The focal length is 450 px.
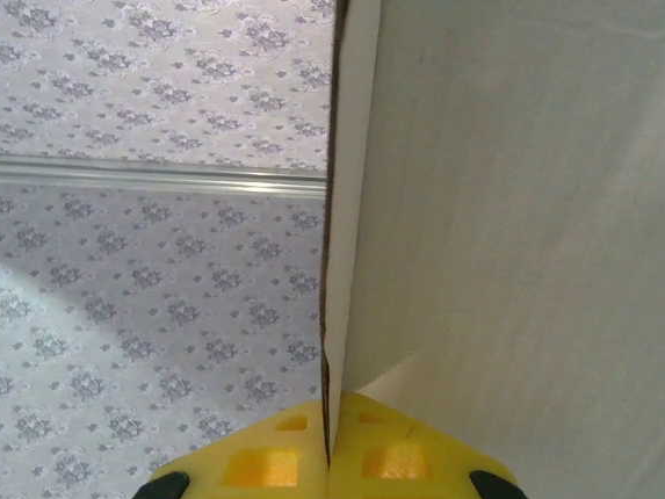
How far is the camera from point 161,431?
663mm

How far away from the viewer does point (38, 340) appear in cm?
68.7

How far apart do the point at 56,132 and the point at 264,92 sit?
0.350 m

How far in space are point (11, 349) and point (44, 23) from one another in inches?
18.73

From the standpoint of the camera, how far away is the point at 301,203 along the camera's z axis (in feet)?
2.705

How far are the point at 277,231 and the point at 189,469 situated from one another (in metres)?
0.741

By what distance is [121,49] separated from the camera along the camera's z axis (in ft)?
1.769

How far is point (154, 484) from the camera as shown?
2.36 inches

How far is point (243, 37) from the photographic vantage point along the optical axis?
0.526 metres

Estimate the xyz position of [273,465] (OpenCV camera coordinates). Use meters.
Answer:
(-0.009, 0.035, 0.072)

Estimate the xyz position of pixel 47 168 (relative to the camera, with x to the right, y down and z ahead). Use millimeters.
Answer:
(-491, -139, 764)

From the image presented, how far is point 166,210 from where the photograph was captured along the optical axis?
0.788m

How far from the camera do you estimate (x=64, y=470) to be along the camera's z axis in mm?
629

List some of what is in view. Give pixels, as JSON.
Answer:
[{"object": "whitish panel", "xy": [520, 228]}]

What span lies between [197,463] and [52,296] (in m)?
0.778

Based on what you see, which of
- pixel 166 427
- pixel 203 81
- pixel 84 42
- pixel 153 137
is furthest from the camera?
pixel 153 137

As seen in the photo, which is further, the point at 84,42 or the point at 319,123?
the point at 319,123

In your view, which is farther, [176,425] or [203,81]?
[176,425]
